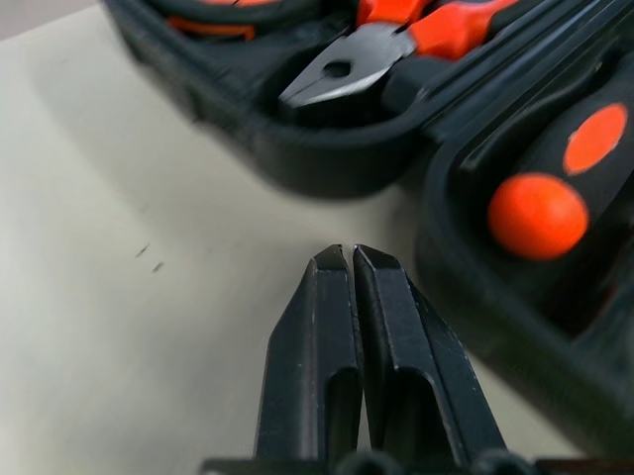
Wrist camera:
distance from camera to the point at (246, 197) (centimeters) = 11.8
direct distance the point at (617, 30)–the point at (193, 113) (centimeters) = 13.8
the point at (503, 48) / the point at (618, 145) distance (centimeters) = 4.3
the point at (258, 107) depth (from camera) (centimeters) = 10.3
